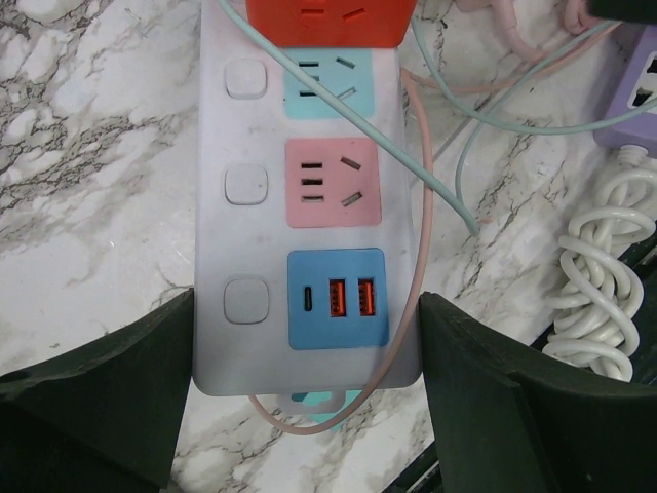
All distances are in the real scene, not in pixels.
**Question:** Could you work out the distance between pixel (273, 203) and pixel (553, 150)?
**Answer:** Roughly 21.2 cm

**Question:** Could you work out the distance between pixel (411, 403) and pixel (535, 317)?
**Answer:** Roughly 10.6 cm

**Question:** Could you work out the distance between pixel (154, 247) and pixel (345, 292)?
**Answer:** Roughly 16.1 cm

**Question:** Depth check: which is nearer the camera, pixel (535, 317) or pixel (345, 292)?
**Answer:** Pixel (345, 292)

